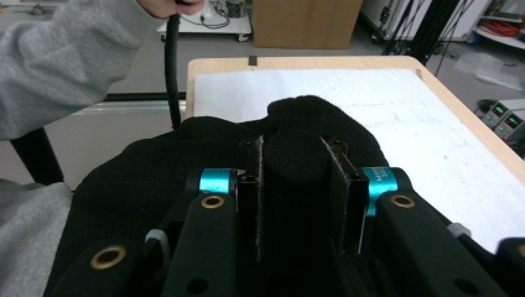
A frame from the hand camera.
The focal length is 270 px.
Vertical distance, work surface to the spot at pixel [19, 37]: 5.1 in
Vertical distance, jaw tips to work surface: 8.8 in
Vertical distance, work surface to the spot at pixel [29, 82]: 3.3 in
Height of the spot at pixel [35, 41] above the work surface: 5.1 in
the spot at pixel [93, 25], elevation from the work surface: 6.2 in
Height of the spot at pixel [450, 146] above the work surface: 0.0 in
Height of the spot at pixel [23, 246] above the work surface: 0.0 in
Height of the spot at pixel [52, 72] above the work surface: 3.7 in
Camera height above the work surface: 12.1 in
